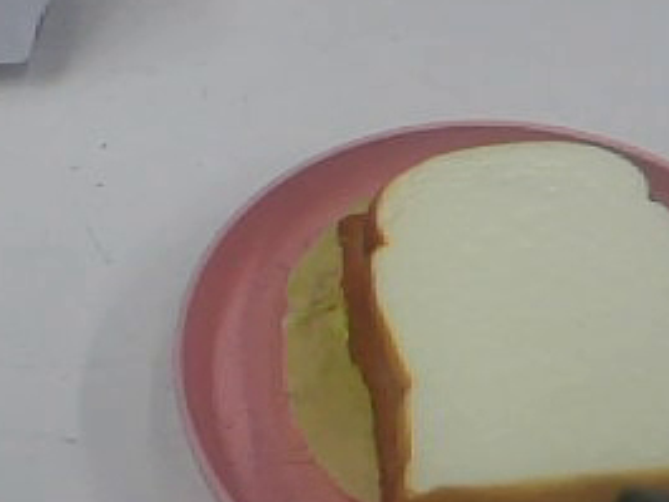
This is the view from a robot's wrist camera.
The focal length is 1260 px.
Query: How far away from the viewer does the spot at 34,384 sit? (in meters) No need to be exact. Digits only.
Result: 0.43
Query: How far away from the viewer does the spot at 225,261 sit? (in meters) No need to be exact. Digits only.
Result: 0.44
Query: How far away from the viewer does the spot at 246,404 sit? (in meters) No need to be exact. Digits only.
Result: 0.42
Query: How far away from the viewer does the spot at 329,382 sit? (in meters) No need to be exact. Digits only.
Result: 0.41
